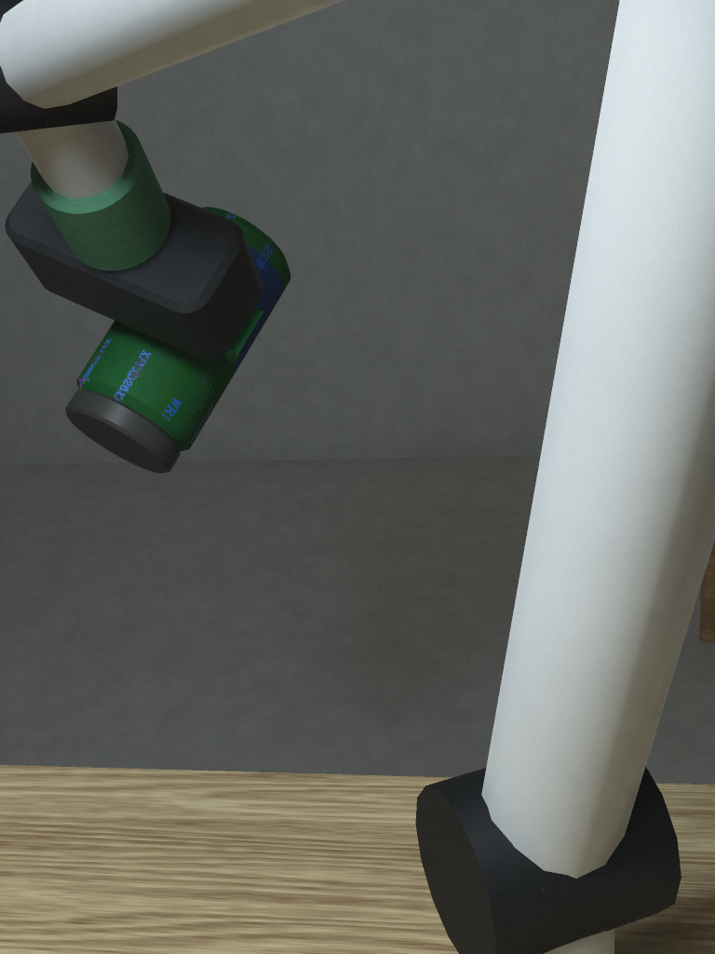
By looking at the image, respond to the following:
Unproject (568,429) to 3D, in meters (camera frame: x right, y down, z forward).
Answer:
(0.044, -0.010, 0.258)

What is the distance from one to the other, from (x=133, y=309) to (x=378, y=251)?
2.456m

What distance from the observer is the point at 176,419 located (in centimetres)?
71.3

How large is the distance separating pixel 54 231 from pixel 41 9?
21.3cm

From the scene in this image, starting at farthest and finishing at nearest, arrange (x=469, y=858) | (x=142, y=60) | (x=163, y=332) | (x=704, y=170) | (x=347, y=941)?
1. (x=163, y=332)
2. (x=347, y=941)
3. (x=142, y=60)
4. (x=469, y=858)
5. (x=704, y=170)

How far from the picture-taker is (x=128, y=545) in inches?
113.51

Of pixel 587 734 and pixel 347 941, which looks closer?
pixel 587 734

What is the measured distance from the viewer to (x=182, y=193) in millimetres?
3066

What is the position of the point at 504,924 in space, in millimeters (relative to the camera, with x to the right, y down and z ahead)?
(40, 122, 339)

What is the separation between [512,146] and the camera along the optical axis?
9.560 feet

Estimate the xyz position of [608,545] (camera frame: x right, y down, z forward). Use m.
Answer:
(0.054, 0.015, 0.266)

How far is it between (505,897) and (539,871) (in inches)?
0.47

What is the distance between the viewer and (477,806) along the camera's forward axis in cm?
35.0

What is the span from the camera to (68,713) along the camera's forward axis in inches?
88.11

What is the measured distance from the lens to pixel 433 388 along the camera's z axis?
3.173m

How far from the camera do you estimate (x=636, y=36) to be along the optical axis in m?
0.207

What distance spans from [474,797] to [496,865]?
0.021 metres

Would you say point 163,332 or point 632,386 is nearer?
point 632,386

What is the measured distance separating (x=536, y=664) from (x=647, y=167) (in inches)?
5.14

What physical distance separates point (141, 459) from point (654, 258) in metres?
0.550

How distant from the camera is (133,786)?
1.991 ft

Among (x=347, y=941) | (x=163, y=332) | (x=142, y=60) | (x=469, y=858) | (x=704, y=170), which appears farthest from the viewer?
(x=163, y=332)
